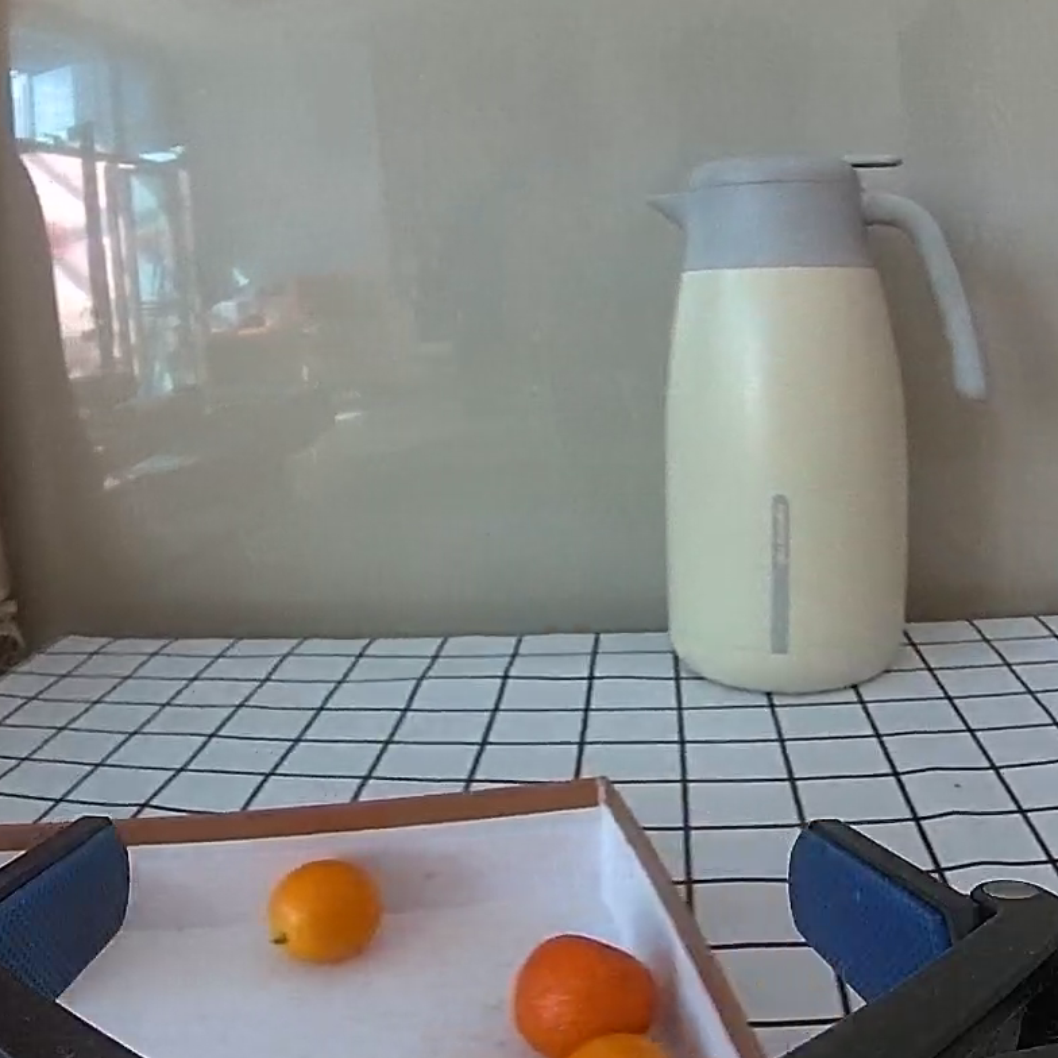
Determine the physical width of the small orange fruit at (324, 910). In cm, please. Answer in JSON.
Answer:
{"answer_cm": 3.6}
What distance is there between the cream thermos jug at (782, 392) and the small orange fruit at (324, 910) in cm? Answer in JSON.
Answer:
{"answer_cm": 32.1}
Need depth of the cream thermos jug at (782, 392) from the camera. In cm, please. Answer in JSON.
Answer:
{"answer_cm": 46.5}
